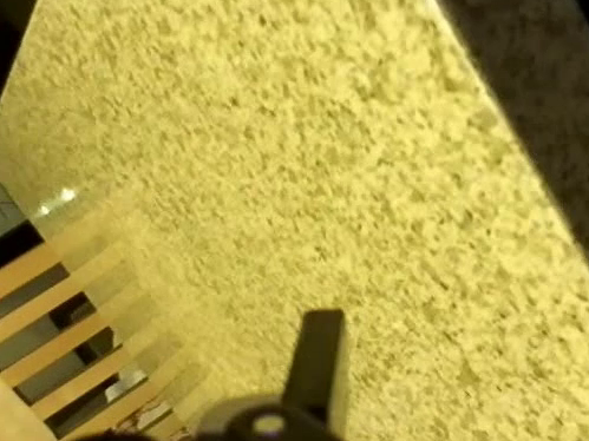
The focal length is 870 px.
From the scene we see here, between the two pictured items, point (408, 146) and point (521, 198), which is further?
point (408, 146)

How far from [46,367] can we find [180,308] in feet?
2.344

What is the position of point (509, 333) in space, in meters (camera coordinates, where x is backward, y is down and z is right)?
(-0.259, 0.035, 0.066)

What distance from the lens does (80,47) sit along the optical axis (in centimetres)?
43.3

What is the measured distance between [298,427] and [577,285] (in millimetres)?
126

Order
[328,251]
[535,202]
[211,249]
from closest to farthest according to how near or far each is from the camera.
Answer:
[535,202]
[328,251]
[211,249]

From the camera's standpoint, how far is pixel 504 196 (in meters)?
0.220

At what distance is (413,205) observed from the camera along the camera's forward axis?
0.261 m

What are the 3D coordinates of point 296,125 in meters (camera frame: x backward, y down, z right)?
(-0.294, -0.032, 0.001)

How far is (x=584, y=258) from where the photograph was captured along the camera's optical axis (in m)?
0.210

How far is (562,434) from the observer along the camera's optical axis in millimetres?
269

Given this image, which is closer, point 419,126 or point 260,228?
point 419,126

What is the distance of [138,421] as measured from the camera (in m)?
0.993

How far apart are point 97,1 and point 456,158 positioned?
0.679 ft

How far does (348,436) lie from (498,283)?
0.776ft

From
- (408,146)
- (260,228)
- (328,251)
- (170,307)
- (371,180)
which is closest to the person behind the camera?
(408,146)

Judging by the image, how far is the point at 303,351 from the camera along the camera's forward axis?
0.137 m

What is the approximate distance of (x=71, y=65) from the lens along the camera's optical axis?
0.463m

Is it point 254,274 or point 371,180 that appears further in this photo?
point 254,274

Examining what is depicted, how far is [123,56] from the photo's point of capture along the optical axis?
0.391 m

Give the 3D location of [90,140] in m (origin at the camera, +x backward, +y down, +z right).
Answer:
(-0.520, -0.045, -0.114)

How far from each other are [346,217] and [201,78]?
0.081m

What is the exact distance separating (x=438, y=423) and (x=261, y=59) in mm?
164
